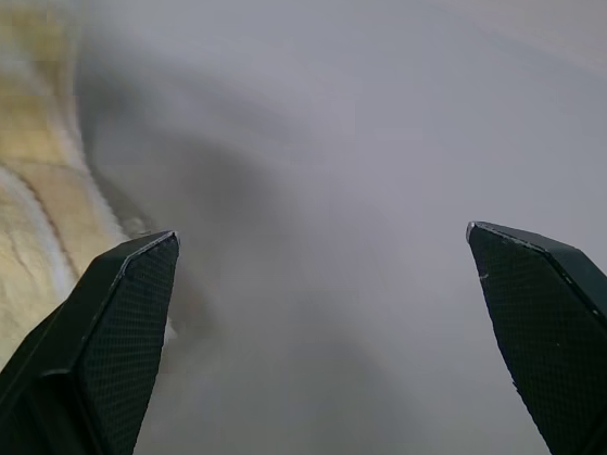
Are the camera and the point at <560, 384> separated by more than 140 millimetres? Answer yes or no.
=> no
Are the camera and the point at <579, 294> separated by more than 200 millimetres? Answer yes or no.
=> no
Are the camera and the point at <568, 314> separated by more than 44 millimetres? Answer yes or no.
=> yes
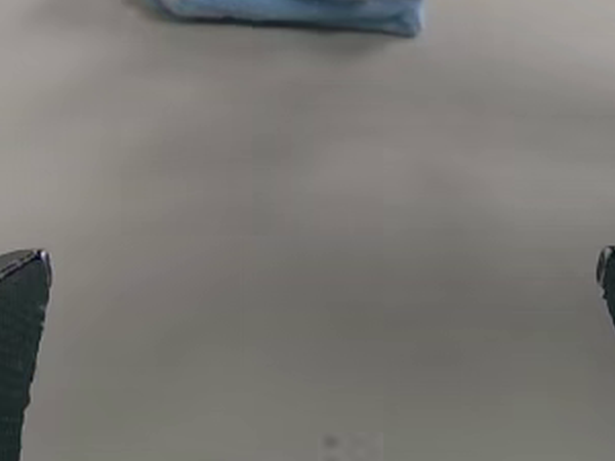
Are the camera and the point at <427, 146> separated by more than 800 millimetres? Answer yes or no.
=> no
Are the camera and the point at <267, 246> separated by more than 430 millimetres? Answer yes or no.
=> no
Are the camera and the point at <95, 35> separated by more than 800 millimetres? Answer yes or no.
=> no
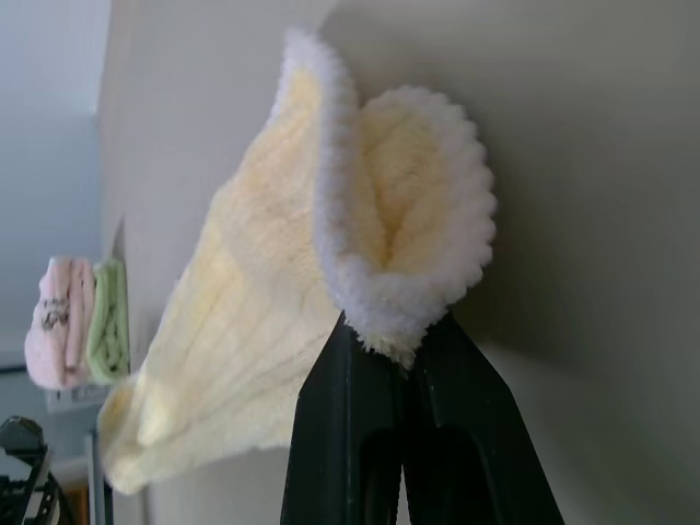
Are the camera and the point at <105, 356> separated by more than 1100 millimetres? Answer yes or no.
=> no
Are the camera and the point at <118, 335> separated by more than 660 millimetres? Answer yes or no.
=> no
Are the camera and the point at <119, 440> separated by more than 200 millimetres? Answer yes or no.
=> yes
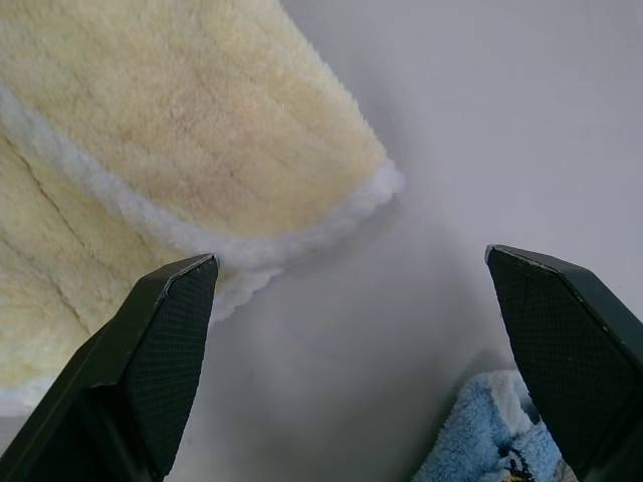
Are the camera and the point at <281, 407> separated by more than 57 millimetres? Answer yes or no.
=> yes
Are the camera and the point at <611, 422> separated by more than 90 millimetres? Answer yes or no.
=> no
Are the camera and the point at <249, 42> separated by more than 70 millimetres? Answer yes or no.
=> yes
